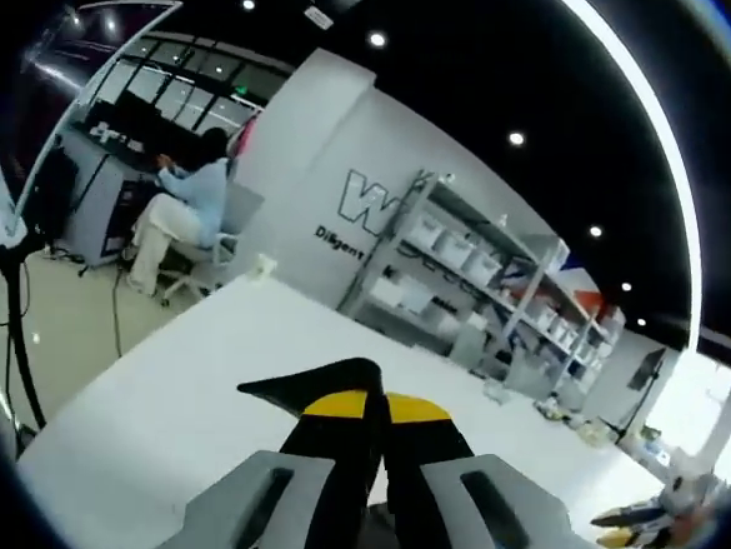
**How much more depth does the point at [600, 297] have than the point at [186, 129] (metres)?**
1.34 m.

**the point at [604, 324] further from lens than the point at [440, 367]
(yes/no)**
Yes.

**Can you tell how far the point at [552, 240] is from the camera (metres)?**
2.51 m.

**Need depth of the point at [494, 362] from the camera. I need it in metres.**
2.35 m.

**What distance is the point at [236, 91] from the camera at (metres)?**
2.47 m.

